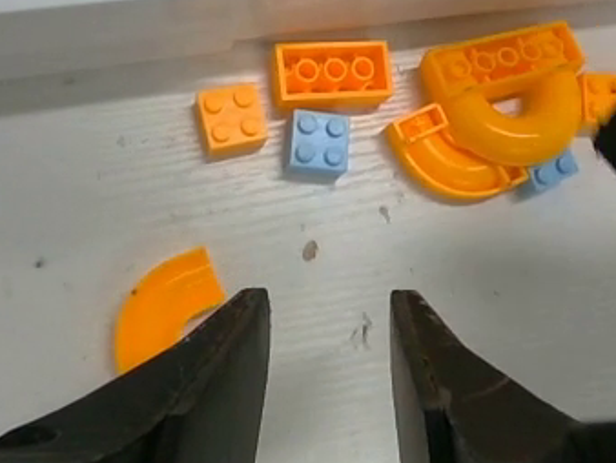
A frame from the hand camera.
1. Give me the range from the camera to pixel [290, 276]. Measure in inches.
Roughly 7.8 in.
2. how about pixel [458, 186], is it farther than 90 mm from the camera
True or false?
true
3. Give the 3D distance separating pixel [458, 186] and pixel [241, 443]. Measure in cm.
Looks like 10.9 cm.
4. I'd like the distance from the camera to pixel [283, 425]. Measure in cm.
About 19.5 cm.
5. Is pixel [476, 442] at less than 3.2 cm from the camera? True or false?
false
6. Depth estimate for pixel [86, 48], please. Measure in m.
I'd say 0.178 m.
